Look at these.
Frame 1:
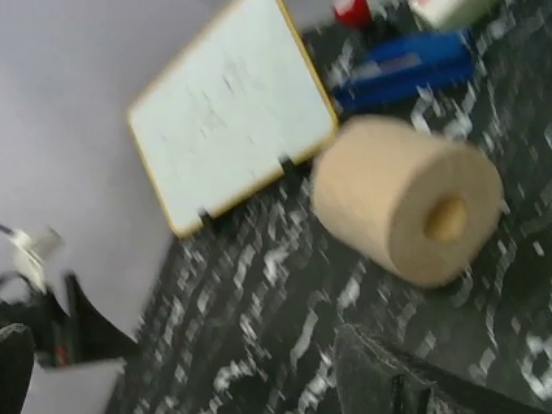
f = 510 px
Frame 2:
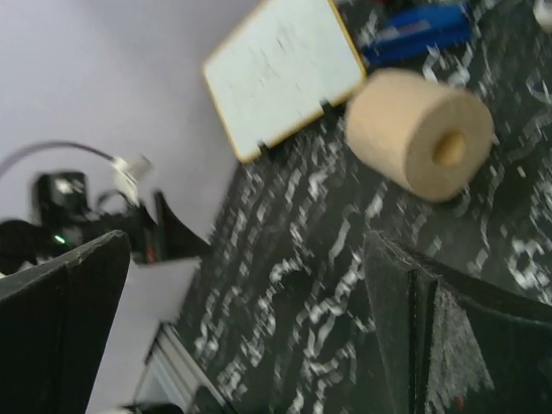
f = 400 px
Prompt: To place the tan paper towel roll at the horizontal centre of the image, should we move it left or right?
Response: left

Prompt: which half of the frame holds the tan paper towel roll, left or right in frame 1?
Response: right

